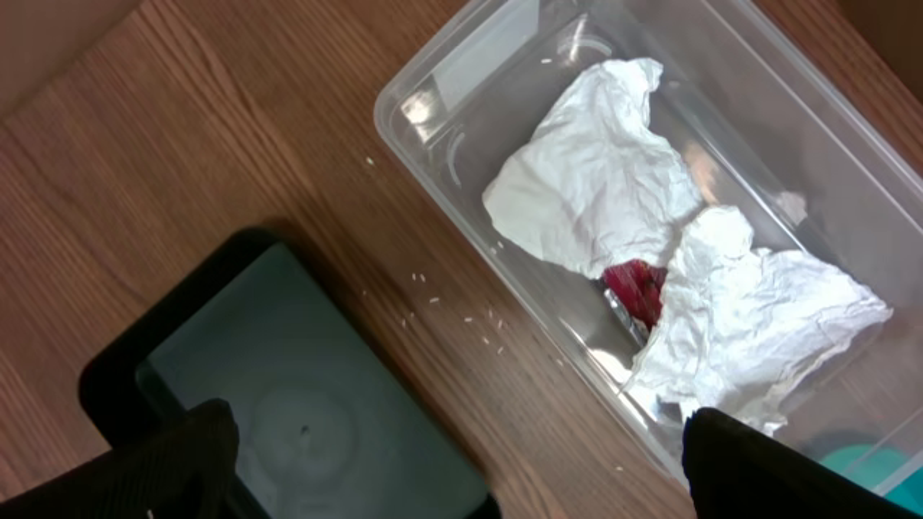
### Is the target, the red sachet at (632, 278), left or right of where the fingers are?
right

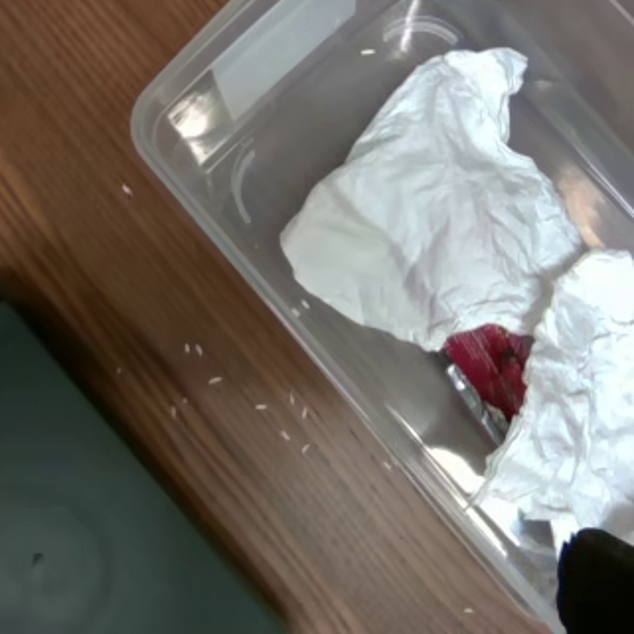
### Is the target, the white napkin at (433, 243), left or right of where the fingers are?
right

